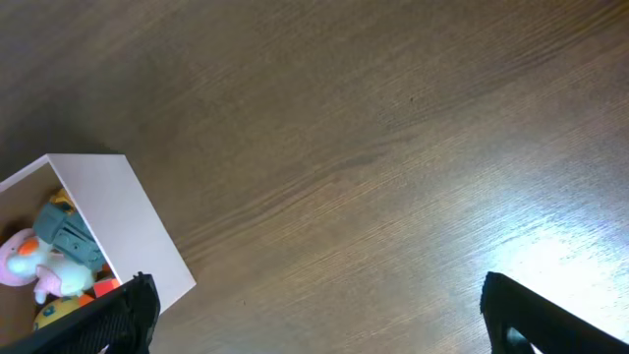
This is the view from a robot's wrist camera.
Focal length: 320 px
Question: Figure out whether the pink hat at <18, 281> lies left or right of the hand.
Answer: Left.

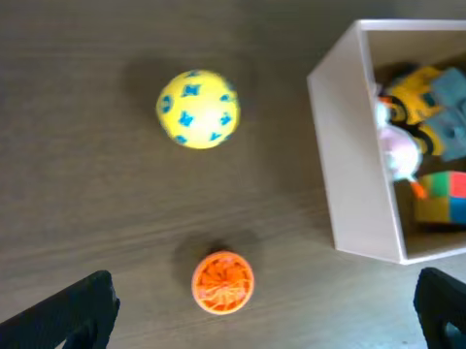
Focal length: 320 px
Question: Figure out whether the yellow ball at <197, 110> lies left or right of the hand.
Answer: Left.

